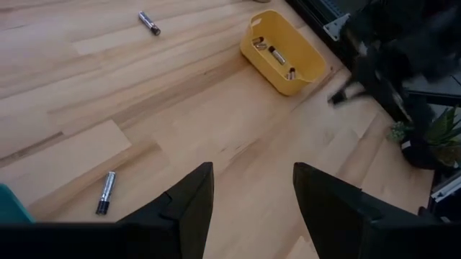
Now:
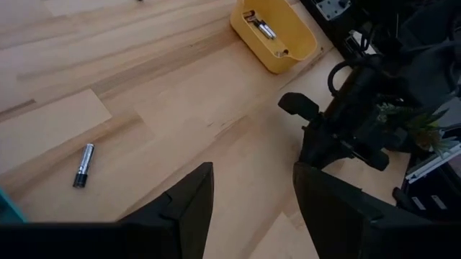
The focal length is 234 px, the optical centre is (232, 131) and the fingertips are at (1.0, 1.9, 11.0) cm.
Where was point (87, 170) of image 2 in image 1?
[109, 197]
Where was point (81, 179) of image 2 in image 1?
[103, 206]
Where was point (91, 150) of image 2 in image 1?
[112, 177]
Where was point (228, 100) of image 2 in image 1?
[241, 124]
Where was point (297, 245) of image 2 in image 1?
out of view
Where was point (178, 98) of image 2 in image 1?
[193, 125]
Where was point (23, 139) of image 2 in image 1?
[52, 169]
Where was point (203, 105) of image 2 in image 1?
[217, 130]
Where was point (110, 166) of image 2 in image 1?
[130, 193]
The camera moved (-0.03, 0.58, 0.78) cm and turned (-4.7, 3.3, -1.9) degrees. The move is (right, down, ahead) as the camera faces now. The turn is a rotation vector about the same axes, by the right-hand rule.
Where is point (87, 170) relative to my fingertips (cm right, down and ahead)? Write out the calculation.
Same point in image 1: (109, 197)
Lens distortion: small
With the camera's turn undone = (109, 197) rotated by (4.7, -3.3, 1.9) degrees = (92, 174)
Parallax in x = 92 − 87 = 5 px, too small to triangulate
Depth ≈ 23.0 cm
Right of the camera = (x − centre x) × depth / focal length = (87 − 232) × 23.0 / 234 = -14.3 cm
Down from the camera = (y − centre y) × depth / focal length = (170 − 131) × 23.0 / 234 = 3.8 cm
Offset = (right, down, depth) − fingertips = (-14.3, 3.8, 23.0) − (1.0, 1.9, 11.0) = (-15.3, 1.9, 12.0) cm
Between the fingers? no
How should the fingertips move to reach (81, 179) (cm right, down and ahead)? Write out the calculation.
Same point in image 1: (103, 206)
Lens distortion: small
With the camera's turn undone = (103, 206) rotated by (4.7, -3.3, 1.9) degrees = (86, 183)
Parallax in x = 86 − 81 = 5 px, too small to triangulate
Depth ≈ 22.2 cm
Right of the camera ≈ -14.5 cm
Down from the camera ≈ 4.6 cm
Offset = (right, down, depth) − fingertips = (-14.5, 4.6, 22.2) − (1.0, 1.9, 11.0) = (-15.5, 2.7, 11.2) cm
Between the fingers? no
